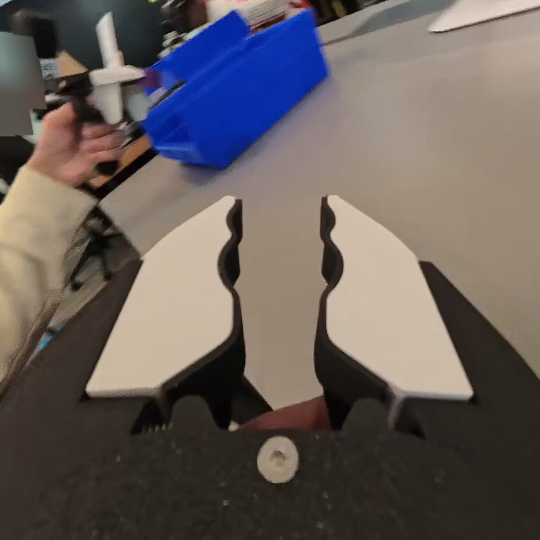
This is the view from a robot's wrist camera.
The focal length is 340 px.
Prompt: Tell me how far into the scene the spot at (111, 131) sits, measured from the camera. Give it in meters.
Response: Its depth is about 0.437 meters.

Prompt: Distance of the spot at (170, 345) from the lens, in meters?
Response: 0.074 meters or so.

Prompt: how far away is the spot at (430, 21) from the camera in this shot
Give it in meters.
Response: Somewhere near 0.466 meters.

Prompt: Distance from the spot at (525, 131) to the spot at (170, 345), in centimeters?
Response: I'd say 28.3 centimeters.

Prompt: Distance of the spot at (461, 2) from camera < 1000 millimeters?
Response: Yes

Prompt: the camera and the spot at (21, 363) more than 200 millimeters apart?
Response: Yes

